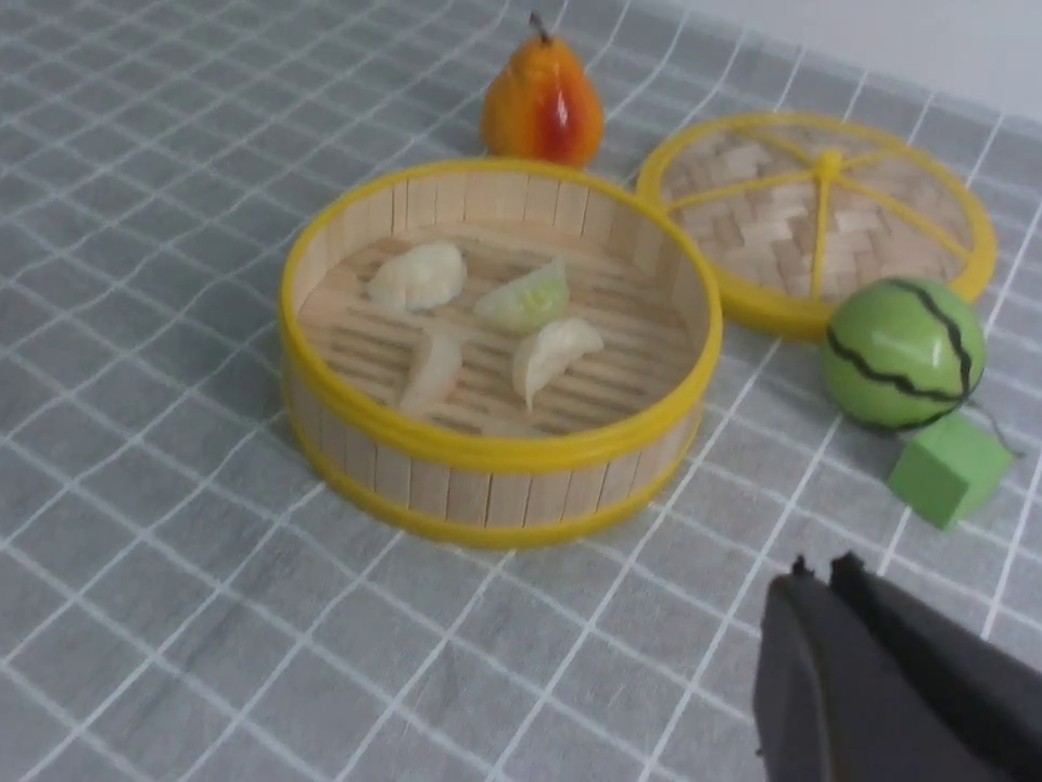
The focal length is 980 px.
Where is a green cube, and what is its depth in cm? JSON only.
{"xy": [953, 459], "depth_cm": 46.2}
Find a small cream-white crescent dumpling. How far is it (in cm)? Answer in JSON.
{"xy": [418, 280], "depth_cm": 52.6}
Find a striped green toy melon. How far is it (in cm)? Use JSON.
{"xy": [905, 335], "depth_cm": 47.2}
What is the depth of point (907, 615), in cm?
9.6
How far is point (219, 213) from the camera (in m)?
0.643
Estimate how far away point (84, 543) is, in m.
0.457
